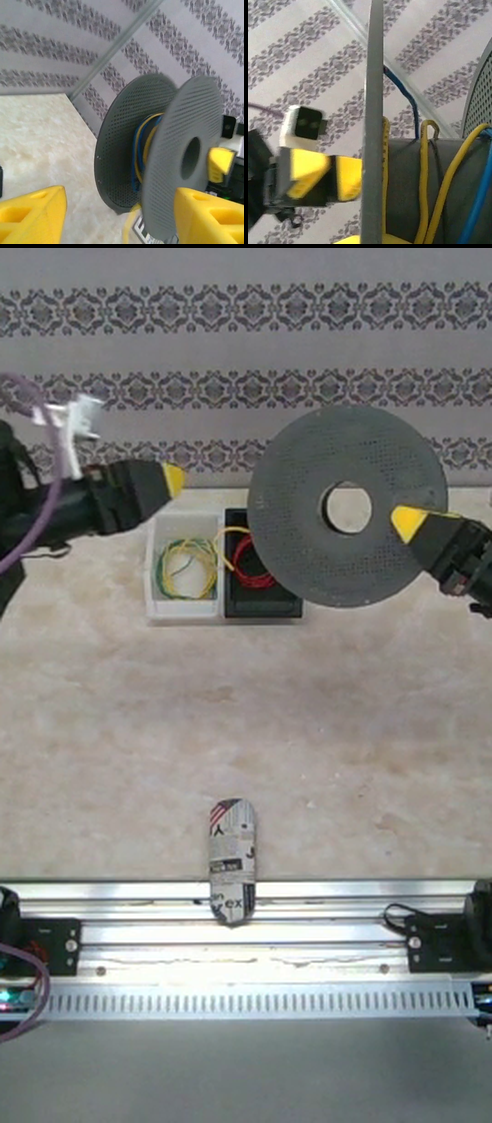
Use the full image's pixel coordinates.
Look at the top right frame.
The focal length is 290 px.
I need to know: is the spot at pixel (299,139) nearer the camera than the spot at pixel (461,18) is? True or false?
True
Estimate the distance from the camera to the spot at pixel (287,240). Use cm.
The spot at pixel (287,240) lies at roughly 79 centimetres from the camera.
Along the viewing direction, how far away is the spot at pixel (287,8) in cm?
Along the camera's viewing axis, the spot at pixel (287,8) is 90 centimetres out.
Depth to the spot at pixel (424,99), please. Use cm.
The spot at pixel (424,99) is at a depth of 94 centimetres.
